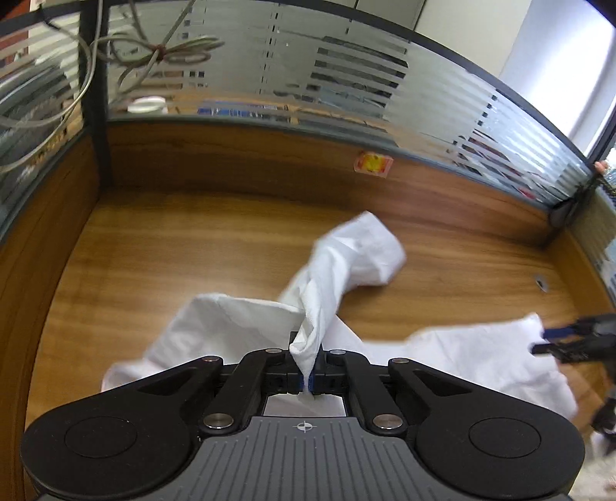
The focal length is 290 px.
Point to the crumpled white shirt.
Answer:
(346, 262)

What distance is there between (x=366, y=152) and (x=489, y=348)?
14.27 inches

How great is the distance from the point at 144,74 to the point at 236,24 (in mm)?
142

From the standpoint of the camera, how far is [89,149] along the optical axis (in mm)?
321

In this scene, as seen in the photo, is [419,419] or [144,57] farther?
[144,57]

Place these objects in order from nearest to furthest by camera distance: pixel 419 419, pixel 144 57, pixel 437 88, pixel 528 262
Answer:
pixel 419 419, pixel 144 57, pixel 437 88, pixel 528 262

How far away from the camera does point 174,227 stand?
1.295 feet

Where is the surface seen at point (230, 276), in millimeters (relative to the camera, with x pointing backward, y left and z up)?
(-371, 101, -19)

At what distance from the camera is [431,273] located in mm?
472

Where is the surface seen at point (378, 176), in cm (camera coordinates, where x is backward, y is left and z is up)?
(-45.5, -12.0, 14.3)

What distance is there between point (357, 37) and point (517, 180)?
0.443m

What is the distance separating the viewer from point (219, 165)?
0.409 meters

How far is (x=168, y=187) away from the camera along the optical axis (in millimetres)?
422

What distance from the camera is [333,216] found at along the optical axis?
485 mm

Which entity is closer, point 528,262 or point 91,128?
point 91,128

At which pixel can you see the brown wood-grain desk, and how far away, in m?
(200, 246), 0.387 m

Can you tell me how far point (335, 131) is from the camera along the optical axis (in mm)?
398

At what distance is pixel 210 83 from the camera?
316 millimetres

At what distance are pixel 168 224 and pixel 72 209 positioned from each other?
0.159 meters
